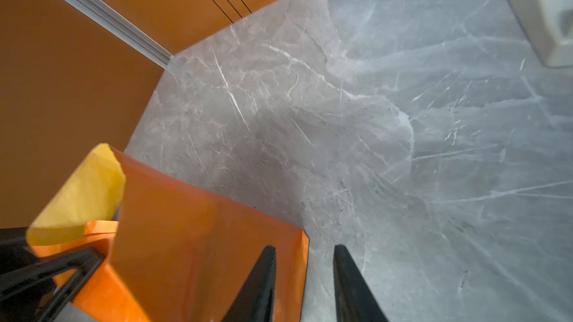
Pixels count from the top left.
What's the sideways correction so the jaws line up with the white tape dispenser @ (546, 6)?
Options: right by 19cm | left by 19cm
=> right by 19cm
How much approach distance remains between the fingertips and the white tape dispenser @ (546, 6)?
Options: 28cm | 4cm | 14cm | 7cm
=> 14cm
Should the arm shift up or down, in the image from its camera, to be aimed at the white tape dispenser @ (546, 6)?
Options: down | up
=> up
